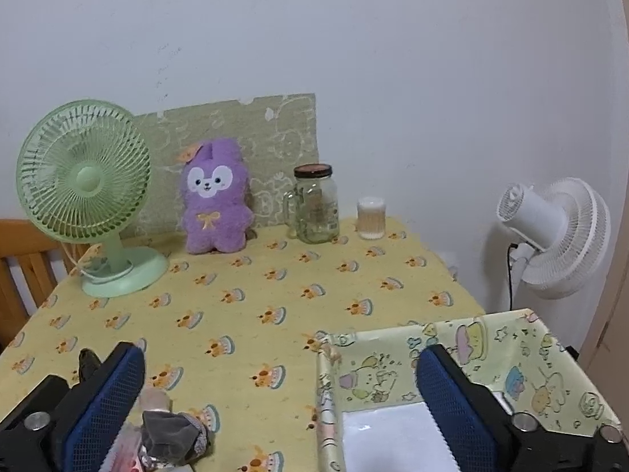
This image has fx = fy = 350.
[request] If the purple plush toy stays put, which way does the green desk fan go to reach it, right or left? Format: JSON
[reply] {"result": "right"}
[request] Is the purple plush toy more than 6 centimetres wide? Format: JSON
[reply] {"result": true}
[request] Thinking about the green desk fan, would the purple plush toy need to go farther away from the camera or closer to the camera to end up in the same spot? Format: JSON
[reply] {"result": "closer"}
